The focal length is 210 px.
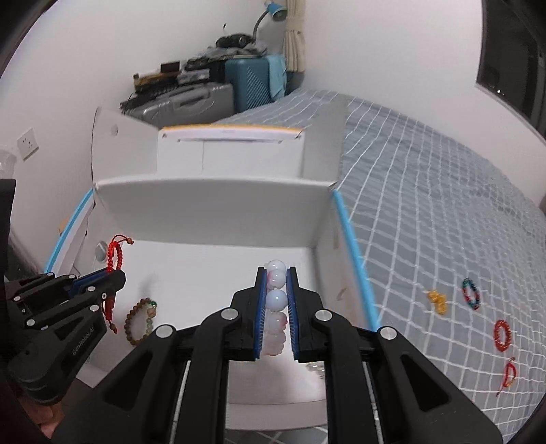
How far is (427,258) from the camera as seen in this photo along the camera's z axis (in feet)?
1.065

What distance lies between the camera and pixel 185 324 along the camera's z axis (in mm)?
223

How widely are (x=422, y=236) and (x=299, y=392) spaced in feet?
1.212

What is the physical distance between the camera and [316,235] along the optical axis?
0.301 m

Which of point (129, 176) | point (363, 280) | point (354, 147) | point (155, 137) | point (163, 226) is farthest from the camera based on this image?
point (354, 147)

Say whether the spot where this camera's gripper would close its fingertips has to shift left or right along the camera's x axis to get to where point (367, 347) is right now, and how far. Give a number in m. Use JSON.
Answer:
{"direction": "right", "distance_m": 0.030}

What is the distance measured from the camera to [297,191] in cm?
24.7

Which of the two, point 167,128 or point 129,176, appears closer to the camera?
point 129,176

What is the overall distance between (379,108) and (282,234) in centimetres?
98.6

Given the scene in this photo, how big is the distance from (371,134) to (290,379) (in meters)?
0.855

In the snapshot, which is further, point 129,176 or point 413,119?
point 413,119

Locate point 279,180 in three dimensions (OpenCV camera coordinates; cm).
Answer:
(0.1, -4.8, 23.7)

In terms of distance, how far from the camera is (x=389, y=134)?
751 mm

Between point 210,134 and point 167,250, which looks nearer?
point 167,250

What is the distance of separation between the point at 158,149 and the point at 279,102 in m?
0.710

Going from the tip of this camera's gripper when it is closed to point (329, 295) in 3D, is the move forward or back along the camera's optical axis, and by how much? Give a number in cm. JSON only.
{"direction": "forward", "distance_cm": 10.6}

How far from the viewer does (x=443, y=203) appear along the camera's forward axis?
0.487 metres

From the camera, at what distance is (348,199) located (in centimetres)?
43.0

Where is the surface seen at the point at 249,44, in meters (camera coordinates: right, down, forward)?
(-0.143, -0.874, 0.754)

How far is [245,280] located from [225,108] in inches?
30.95

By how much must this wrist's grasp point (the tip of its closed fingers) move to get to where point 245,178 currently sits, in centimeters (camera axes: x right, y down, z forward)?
(-3.9, -8.6, 10.4)

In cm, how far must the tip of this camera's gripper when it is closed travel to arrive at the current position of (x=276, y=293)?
1.3

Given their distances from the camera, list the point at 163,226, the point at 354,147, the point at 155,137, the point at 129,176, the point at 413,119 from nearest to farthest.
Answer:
the point at 163,226 → the point at 129,176 → the point at 155,137 → the point at 354,147 → the point at 413,119

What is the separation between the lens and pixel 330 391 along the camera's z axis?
0.042 m

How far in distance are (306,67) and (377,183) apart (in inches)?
37.63

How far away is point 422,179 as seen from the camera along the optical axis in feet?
1.858

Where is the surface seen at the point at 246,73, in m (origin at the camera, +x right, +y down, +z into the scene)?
(-0.145, -0.663, 0.759)
